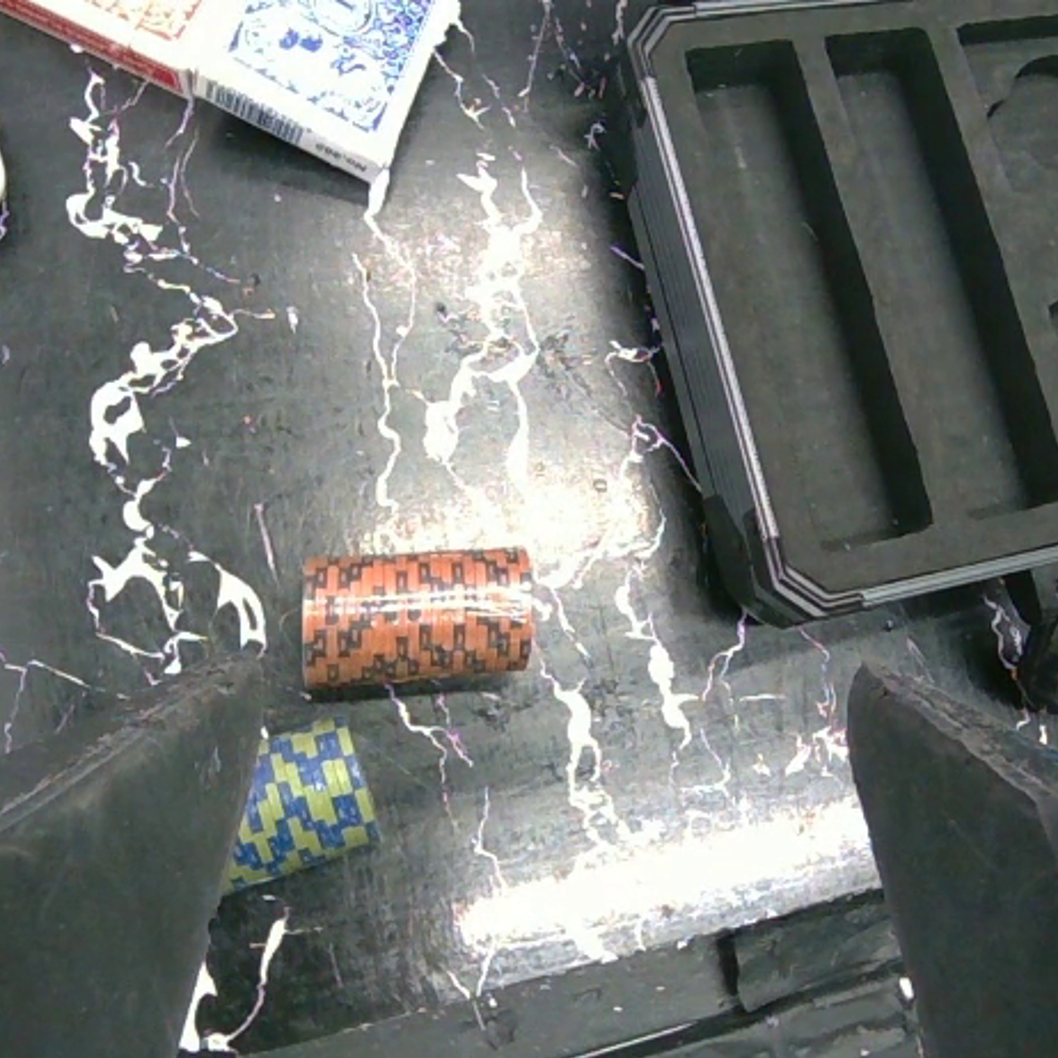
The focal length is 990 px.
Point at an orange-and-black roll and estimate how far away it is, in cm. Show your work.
Pixel: (411, 617)
Endpoints: (302, 624), (531, 613)
Size in the image = √((531 - 302)² + (624 - 613)²) = 229 px
Real size ≈ 6.7 cm
Distance = focal length · real size / size in the image = 990 · 6.7 / 229 = 29.0 cm
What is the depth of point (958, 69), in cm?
34.3
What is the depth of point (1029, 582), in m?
0.32
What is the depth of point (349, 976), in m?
0.31
